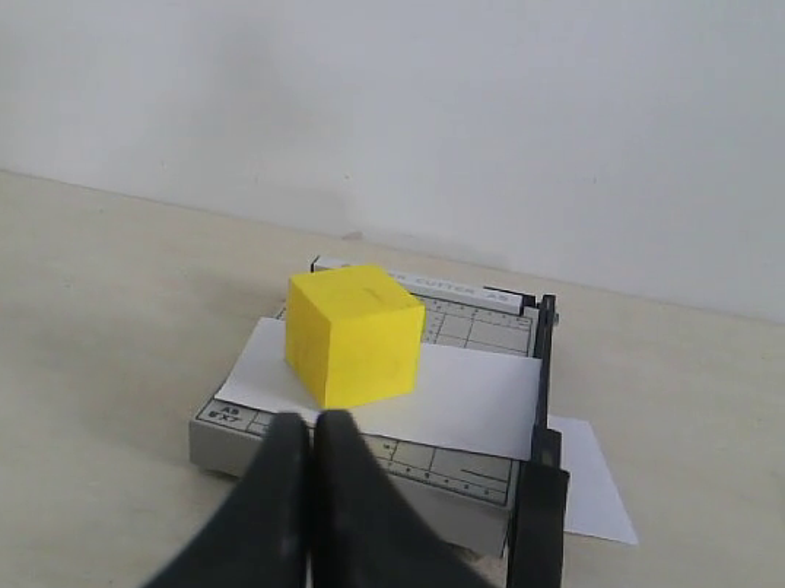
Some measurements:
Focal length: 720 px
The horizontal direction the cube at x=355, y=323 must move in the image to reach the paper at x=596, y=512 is right.
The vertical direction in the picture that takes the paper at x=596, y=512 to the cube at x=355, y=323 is up.
